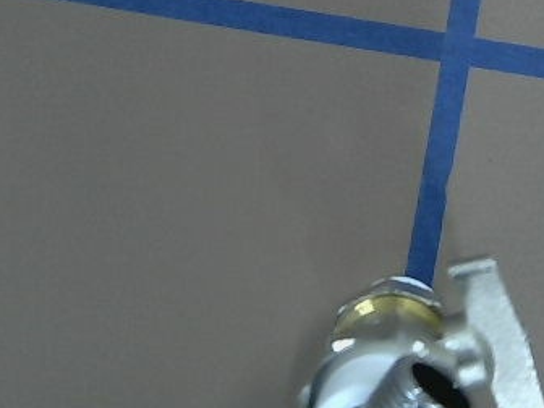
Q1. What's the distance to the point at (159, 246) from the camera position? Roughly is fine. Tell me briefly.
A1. Roughly 267 mm from the viewpoint.

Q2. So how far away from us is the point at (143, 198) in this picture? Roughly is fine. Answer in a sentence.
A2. The depth is 266 mm.

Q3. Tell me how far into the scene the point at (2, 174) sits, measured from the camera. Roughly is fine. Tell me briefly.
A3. Depth: 271 mm.

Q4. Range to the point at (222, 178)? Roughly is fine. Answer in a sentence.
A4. The camera is 261 mm from the point at (222, 178).

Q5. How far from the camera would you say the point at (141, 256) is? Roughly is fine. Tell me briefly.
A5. Estimated at 269 mm.

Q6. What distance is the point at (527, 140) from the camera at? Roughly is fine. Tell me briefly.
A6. Roughly 244 mm.

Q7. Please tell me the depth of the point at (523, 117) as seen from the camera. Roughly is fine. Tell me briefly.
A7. Maybe 244 mm.

